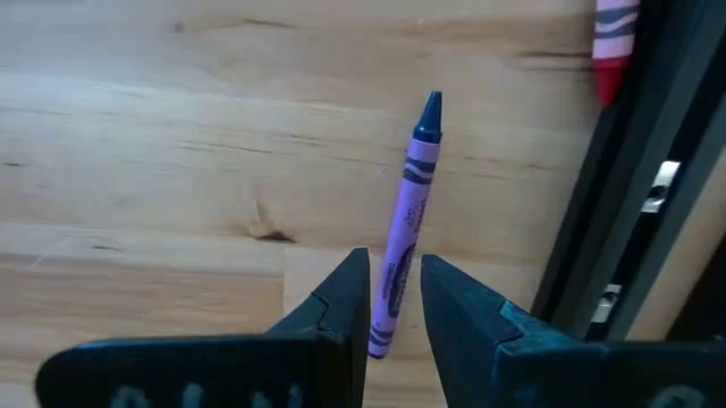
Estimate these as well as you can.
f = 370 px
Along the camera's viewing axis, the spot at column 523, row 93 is 9.9 cm out.
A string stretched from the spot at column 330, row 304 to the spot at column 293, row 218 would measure 4.9 cm.
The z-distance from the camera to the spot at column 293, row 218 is 11.5 cm.
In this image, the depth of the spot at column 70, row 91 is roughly 9.8 cm.
